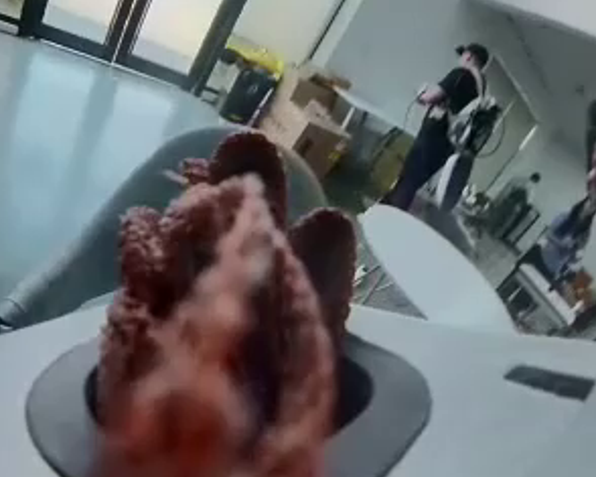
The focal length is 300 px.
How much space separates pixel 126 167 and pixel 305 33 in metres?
2.16

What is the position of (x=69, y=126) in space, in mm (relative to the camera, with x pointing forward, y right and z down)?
(1220, -1169, -520)

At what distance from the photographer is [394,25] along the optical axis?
8.053ft

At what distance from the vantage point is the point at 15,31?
1290 mm

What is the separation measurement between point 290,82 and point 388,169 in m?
1.75

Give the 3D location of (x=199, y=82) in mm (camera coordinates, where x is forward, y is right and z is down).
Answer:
(2329, -826, -1344)

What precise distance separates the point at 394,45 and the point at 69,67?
2.91 meters

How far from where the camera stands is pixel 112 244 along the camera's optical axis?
30.4 cm

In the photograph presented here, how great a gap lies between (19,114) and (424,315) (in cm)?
178.0

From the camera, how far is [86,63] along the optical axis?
169.0cm

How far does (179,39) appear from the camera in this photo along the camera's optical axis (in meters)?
2.03

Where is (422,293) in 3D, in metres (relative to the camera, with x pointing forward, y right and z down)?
(0.629, 0.242, 0.112)

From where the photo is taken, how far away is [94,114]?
1.41 m

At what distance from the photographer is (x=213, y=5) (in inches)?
75.85

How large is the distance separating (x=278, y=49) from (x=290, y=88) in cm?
61.1

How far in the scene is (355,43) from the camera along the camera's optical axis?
8.019 feet

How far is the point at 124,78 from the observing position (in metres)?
1.90
